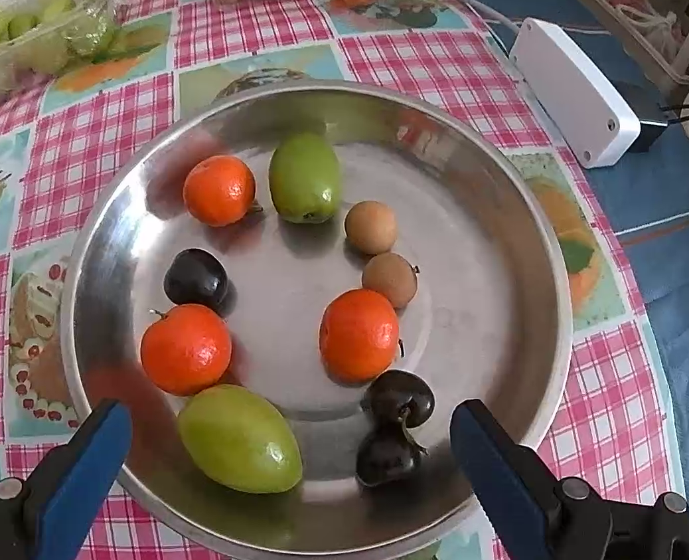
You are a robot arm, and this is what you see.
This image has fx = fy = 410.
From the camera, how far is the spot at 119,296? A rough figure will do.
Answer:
18 cm
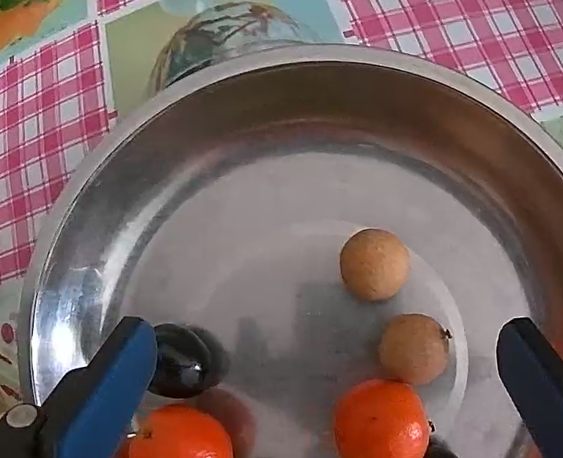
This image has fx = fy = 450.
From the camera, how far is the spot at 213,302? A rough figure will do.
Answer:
18 cm
